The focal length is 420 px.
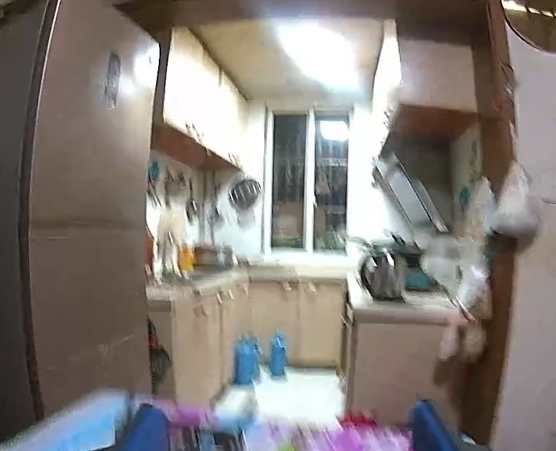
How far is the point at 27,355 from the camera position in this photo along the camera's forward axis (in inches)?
35.55

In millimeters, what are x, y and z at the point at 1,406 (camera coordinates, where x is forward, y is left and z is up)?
(921, 811, -476)

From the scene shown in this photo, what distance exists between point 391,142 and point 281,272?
57.29 inches

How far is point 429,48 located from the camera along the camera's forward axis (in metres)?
1.70

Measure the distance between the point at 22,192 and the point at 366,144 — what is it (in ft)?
10.51

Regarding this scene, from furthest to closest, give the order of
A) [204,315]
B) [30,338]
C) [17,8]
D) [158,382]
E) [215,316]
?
[215,316] → [204,315] → [158,382] → [17,8] → [30,338]

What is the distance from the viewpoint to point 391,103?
1.95 m

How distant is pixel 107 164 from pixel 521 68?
1.53 metres

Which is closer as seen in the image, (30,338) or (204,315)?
(30,338)

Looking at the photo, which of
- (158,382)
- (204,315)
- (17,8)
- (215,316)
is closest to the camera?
(17,8)

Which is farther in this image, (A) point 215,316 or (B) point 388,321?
(A) point 215,316

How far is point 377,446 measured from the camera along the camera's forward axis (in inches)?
24.64

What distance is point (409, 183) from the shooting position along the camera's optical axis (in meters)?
2.32

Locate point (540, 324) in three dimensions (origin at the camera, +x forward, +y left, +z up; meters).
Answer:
(1.307, -0.983, -0.329)

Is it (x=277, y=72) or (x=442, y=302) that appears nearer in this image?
(x=442, y=302)

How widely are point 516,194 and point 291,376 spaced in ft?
7.72

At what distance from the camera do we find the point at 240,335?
9.807ft

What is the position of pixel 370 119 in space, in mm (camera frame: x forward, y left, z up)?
(3673, -825, 988)

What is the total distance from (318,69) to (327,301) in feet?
5.94

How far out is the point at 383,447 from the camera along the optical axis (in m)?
0.62

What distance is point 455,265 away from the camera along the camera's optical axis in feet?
6.90

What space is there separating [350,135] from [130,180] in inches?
108.59

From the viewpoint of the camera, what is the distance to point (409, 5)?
1.57 meters
